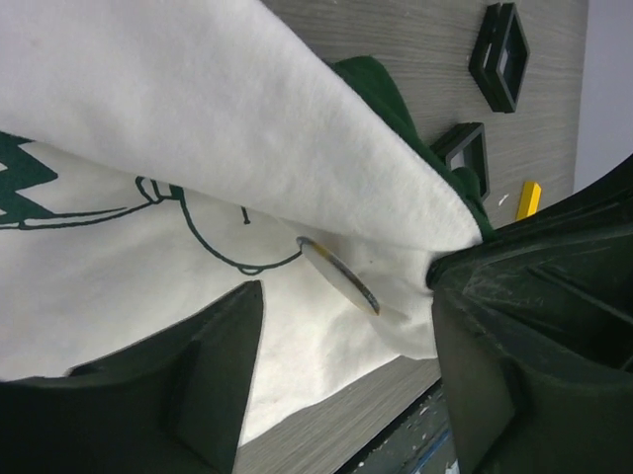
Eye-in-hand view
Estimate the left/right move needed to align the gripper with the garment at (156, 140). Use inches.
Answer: Approximately 2.3 in to the left.
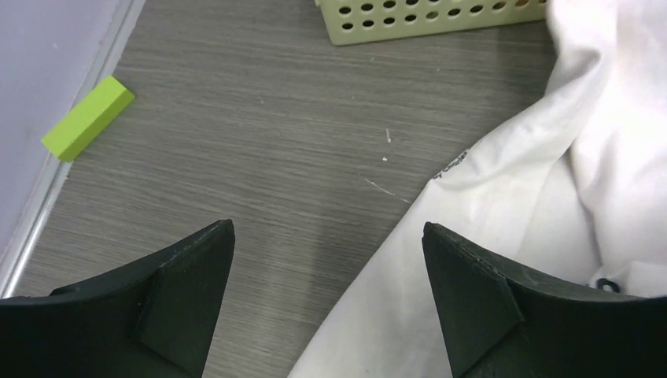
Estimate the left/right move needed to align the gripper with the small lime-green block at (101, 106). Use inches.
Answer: Approximately 7.1 in to the left.
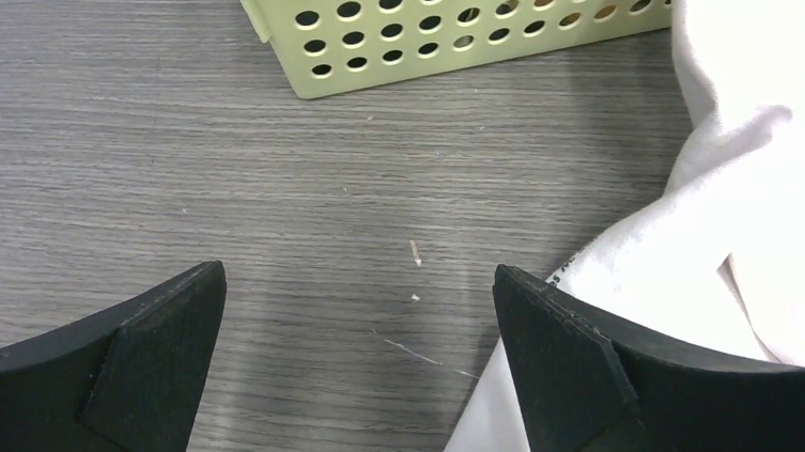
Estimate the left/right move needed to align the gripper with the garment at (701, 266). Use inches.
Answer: Approximately 4.6 in to the right.
